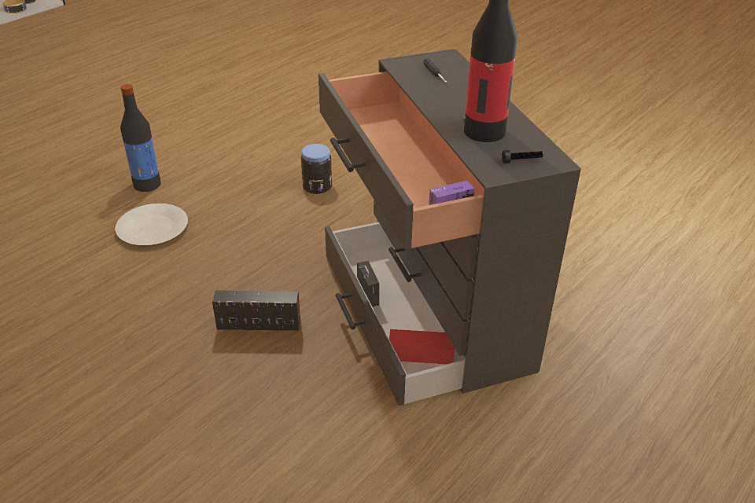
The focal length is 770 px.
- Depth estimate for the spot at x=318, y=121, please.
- About 8.1 ft
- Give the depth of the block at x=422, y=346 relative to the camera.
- About 5.2 ft
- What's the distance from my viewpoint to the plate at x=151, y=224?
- About 6.6 ft
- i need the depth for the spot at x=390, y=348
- About 5.0 ft
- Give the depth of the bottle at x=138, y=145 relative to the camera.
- About 6.7 ft
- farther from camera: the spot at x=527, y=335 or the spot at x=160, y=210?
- The spot at x=160, y=210
